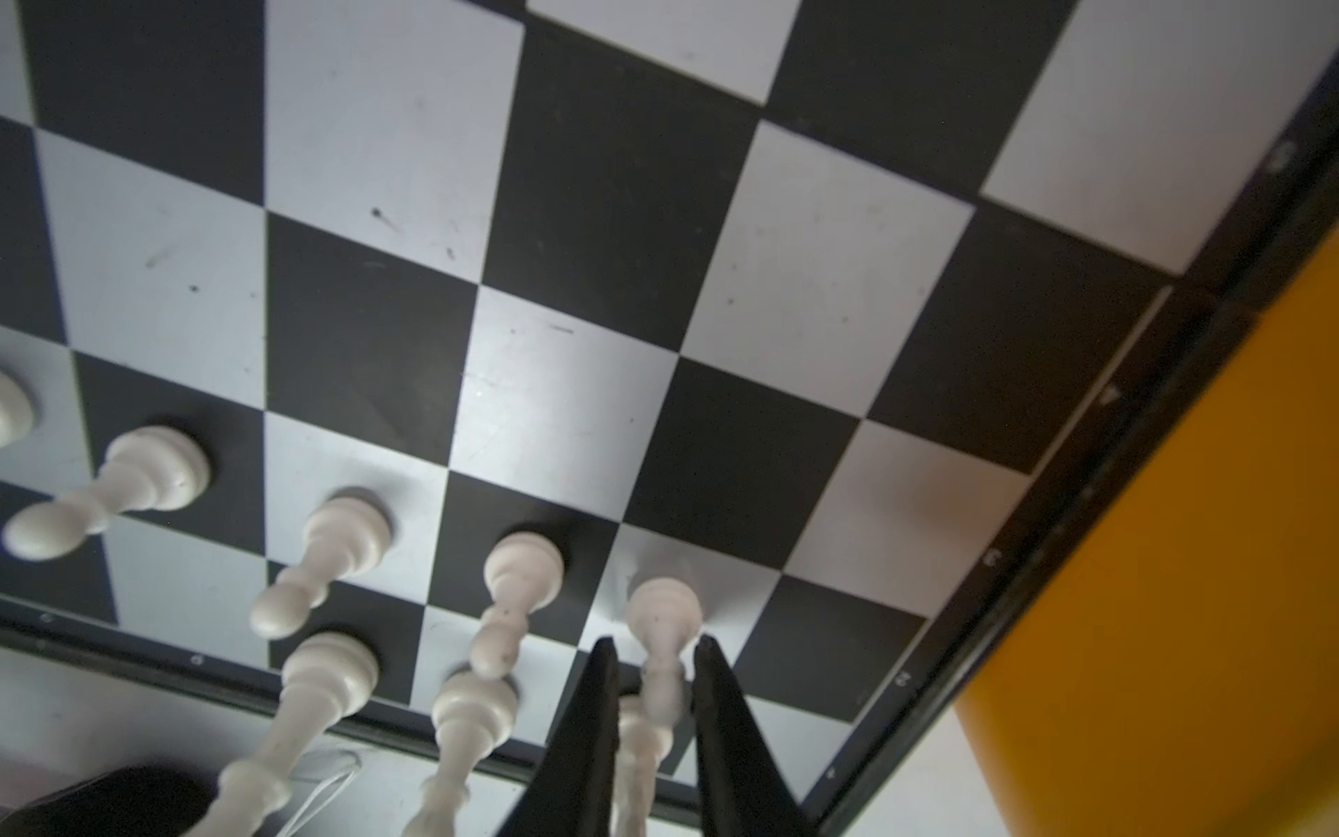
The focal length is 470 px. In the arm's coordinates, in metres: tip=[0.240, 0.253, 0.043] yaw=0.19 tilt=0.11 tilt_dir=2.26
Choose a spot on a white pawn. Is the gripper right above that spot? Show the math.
White pawn: pixel (664, 605)
Going straight down, the gripper lands at: (649, 617)
Offset right in the picture: about 0.004 m
Offset up in the picture: about 0.010 m
Picture right, in the arm's axes = (cos(yaw), sin(yaw)) = (cos(0.19), sin(0.19)) = (0.982, 0.189)
Picture up, in the arm's axes = (-sin(yaw), cos(yaw)) = (-0.189, 0.982)
Move = offset right * picture right + offset up * picture up = 0.004 * (0.982, 0.189) + 0.010 * (-0.189, 0.982) = (0.002, 0.011) m
New position = tip + move = (0.240, 0.253) + (0.002, 0.011) = (0.242, 0.264) m
Distance to move = sqrt(0.002^2 + 0.011^2) = 0.011 m
Lined up (within 0.02 m)? 0.011 < 0.02, so yes
